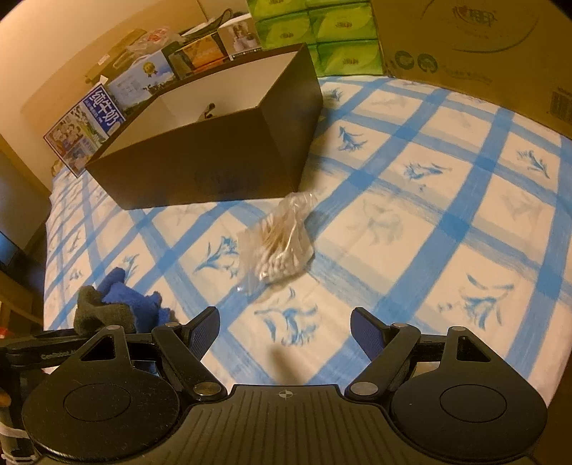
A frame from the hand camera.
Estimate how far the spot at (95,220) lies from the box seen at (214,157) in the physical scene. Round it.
37 cm

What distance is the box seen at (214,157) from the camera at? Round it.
27 cm

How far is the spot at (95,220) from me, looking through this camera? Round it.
45 cm

